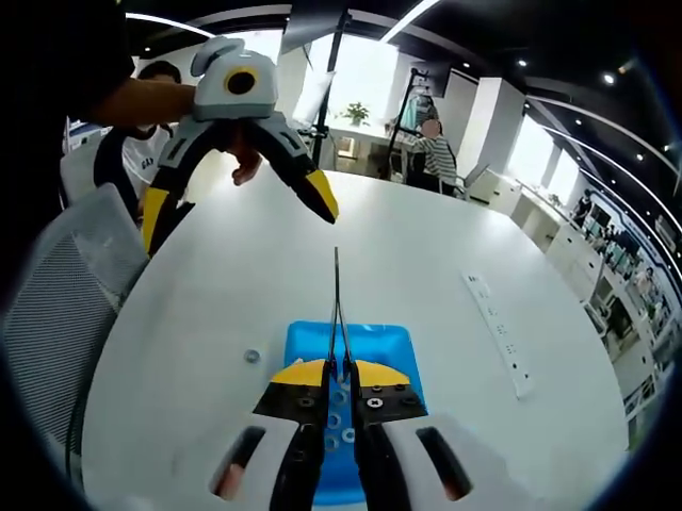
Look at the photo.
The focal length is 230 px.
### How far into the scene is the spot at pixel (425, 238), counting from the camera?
491 mm

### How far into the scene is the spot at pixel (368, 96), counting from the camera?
3132 mm

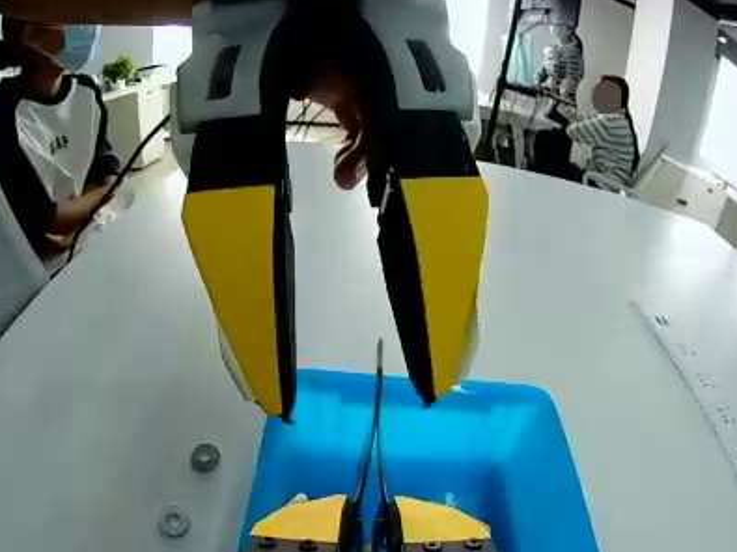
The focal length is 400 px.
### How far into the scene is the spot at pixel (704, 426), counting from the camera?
206 mm

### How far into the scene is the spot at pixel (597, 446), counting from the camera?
193 mm

